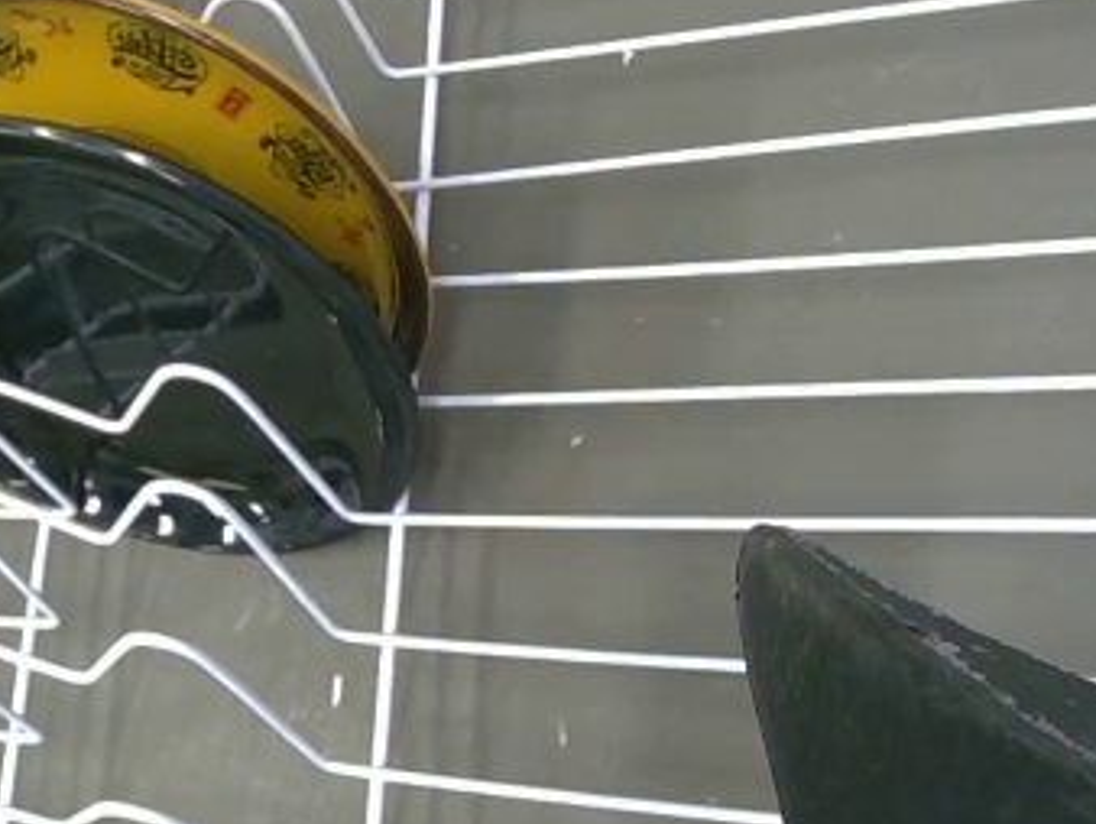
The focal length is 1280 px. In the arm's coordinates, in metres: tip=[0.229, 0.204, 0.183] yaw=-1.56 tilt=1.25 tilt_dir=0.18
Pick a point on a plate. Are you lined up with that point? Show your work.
Plate: at (59, 53)
Going straight down, the gripper lands at: (686, 688)
Gap right in the image ≈ -0.101 m
Gap up in the image ≈ 0.129 m
Image right, in the arm's axes = (cos(yaw), sin(yaw)) = (cos(-1.56), sin(-1.56)) = (0.011, -1.000)
Image up, in the arm's axes = (-sin(yaw), cos(yaw)) = (1.000, 0.011)
Move = gap right × image right + gap up × image up = -0.101 × (0.011, -1.000) + 0.129 × (1.000, 0.011) = (0.128, 0.102) m
Target = tip + move = (0.229, 0.204) + (0.128, 0.102) = (0.357, 0.306) m
Length of the move = √(0.128² + 0.102²) = 0.164 m
Lined up (within 0.02 m)? 0.164 ≥ 0.02, so no
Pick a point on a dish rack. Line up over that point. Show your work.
Dish rack: at (653, 11)
Going straight down, the gripper lands at: (686, 688)
Gap right in the image ≈ 0.007 m, after correcting for the viewing angle (in raw pixels, the point is left of the landing spot)
Gap up in the image ≈ 0.175 m
Image right, in the arm's axes = (cos(yaw), sin(yaw)) = (cos(-1.56), sin(-1.56)) = (0.011, -1.000)
Image up, in the arm's axes = (-sin(yaw), cos(yaw)) = (1.000, 0.011)
Move = gap right × image right + gap up × image up = 0.007 × (0.011, -1.000) + 0.175 × (1.000, 0.011) = (0.175, -0.005) m
Target = tip + move = (0.229, 0.204) + (0.175, -0.005) = (0.404, 0.199) m
Length of the move = √(0.175² + (-0.005)²) = 0.175 m
Already lined up (within 0.02 m)? 0.175 ≥ 0.02, so no
